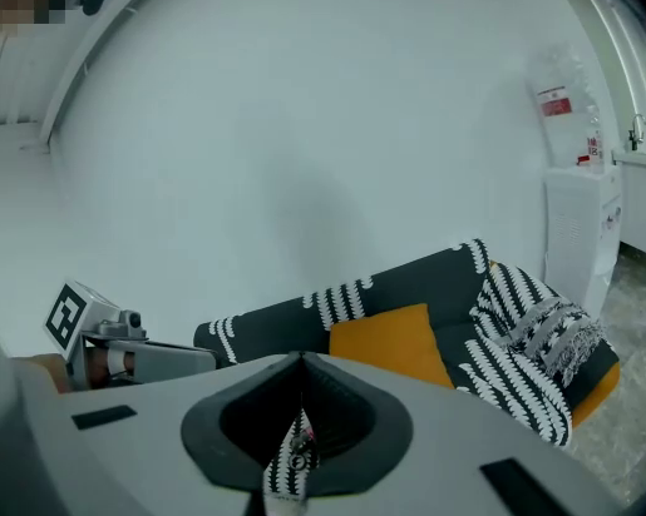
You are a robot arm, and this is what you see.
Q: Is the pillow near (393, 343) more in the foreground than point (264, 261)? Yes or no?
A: Yes
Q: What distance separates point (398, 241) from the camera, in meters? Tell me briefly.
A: From the viewpoint of this photo, point (398, 241) is 0.741 meters away.
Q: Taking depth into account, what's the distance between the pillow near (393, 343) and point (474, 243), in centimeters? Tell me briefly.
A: The direct distance between the pillow near (393, 343) and point (474, 243) works out to 53.0 centimeters.
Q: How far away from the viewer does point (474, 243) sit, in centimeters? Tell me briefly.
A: Relative to the camera, point (474, 243) sits at a depth of 68.6 centimeters.
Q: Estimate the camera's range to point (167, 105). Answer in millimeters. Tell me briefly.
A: Along the camera's viewing axis, point (167, 105) is 599 millimeters out.
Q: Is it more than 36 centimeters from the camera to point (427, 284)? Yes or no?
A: Yes
